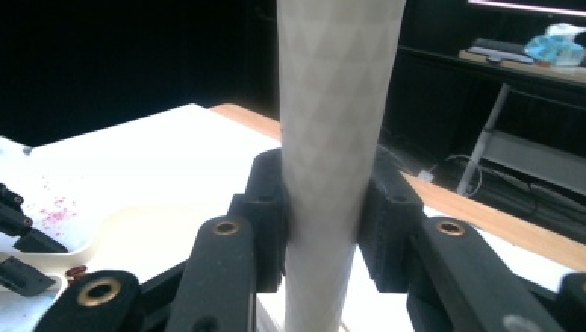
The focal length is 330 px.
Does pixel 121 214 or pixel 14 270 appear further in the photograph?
pixel 121 214

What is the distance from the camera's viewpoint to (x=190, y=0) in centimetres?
124.1

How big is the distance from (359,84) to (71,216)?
40.3cm

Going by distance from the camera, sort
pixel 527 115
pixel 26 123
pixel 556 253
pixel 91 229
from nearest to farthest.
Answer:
pixel 91 229 < pixel 556 253 < pixel 26 123 < pixel 527 115

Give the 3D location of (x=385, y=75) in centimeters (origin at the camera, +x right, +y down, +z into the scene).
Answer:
(1.9, -1.9, 6.8)

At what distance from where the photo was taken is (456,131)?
1.661 metres

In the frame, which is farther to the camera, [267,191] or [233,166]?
[233,166]

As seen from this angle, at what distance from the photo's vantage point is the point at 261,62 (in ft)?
5.166

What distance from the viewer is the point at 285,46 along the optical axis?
0.217 feet

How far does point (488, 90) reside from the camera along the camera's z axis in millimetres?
1482

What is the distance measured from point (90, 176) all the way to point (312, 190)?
0.447m

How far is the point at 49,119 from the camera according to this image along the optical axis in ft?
3.189

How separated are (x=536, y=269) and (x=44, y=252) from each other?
492mm

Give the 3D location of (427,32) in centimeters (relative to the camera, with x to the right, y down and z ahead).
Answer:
(71.7, -71.0, 174.7)

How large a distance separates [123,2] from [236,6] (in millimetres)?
536

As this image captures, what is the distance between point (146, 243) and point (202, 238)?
0.312 metres

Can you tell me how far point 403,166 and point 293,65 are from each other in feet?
6.487

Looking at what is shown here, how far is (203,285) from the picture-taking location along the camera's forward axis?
5.5 centimetres

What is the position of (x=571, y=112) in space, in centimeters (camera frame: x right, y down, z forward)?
(111.3, -21.2, 130.9)

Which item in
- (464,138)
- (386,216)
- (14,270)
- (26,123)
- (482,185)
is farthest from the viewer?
(482,185)

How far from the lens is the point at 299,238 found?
0.297 feet

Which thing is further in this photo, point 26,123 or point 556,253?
point 26,123

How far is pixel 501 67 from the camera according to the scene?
3.155ft
